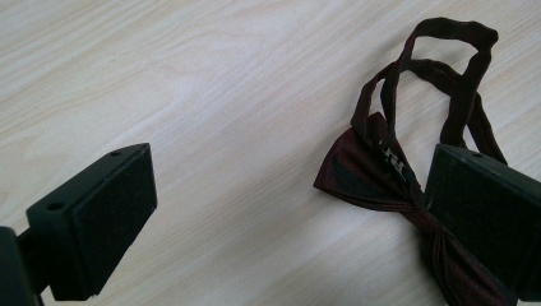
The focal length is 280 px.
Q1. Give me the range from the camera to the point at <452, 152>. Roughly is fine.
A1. Roughly 8 centimeters.

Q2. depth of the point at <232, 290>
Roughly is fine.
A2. Close to 16 centimeters.

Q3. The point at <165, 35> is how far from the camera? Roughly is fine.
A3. 18 centimeters or so.

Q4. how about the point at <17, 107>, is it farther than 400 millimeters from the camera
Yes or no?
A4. No

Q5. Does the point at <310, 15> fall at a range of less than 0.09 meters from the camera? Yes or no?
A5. No

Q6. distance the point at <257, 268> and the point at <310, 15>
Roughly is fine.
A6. Around 16 centimeters, point to point.

